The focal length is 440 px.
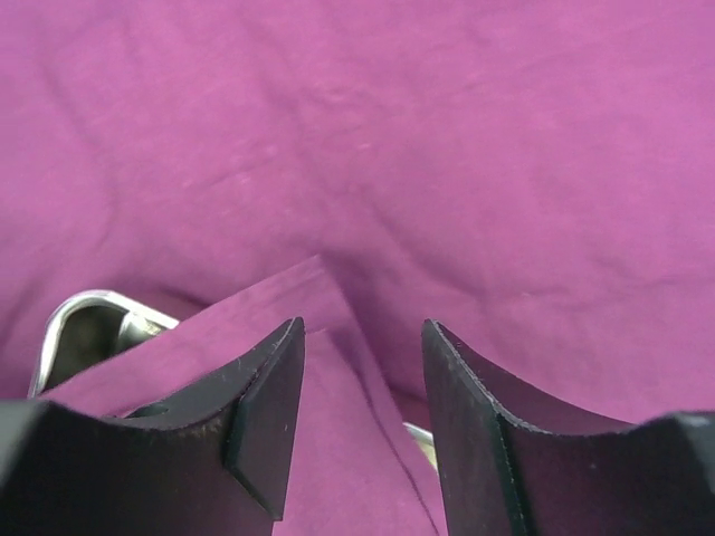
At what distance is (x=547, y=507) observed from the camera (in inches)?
2.12

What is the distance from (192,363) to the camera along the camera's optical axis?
0.194m

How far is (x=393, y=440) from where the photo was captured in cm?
19.4

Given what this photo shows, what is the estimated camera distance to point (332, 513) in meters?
0.197

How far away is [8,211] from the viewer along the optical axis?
9.53 inches

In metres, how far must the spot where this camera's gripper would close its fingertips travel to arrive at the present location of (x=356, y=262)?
0.074

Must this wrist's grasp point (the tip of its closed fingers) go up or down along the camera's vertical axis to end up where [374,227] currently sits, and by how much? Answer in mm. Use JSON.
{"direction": "up", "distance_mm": 41}

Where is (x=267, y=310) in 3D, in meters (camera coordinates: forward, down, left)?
(0.189, 0.015, 0.042)

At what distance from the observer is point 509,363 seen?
217mm

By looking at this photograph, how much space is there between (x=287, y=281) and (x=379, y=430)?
76 millimetres

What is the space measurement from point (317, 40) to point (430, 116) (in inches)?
2.52

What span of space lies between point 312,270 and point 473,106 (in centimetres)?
10.5

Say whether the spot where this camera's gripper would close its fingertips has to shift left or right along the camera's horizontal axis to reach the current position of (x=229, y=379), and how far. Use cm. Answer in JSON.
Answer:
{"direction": "left", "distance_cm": 2.7}

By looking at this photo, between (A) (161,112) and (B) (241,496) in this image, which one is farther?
(A) (161,112)

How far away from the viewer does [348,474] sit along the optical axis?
0.195m

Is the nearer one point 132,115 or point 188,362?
point 188,362

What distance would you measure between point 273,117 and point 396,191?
0.230 ft

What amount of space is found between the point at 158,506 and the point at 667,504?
53 mm

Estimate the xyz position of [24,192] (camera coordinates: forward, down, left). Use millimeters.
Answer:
(239, -45, 189)

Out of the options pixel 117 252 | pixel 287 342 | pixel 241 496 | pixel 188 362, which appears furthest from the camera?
pixel 117 252

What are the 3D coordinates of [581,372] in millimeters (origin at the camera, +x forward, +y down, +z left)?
(213, 47, -105)

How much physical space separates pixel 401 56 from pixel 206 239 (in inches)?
5.20

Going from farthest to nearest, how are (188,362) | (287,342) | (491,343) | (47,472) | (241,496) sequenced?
(491,343) → (188,362) → (287,342) → (241,496) → (47,472)

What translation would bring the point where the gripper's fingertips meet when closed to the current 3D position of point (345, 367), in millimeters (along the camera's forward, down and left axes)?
(39, 22, 7)

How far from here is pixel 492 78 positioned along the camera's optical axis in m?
0.197

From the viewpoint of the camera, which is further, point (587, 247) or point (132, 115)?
point (132, 115)

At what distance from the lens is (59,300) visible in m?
0.247
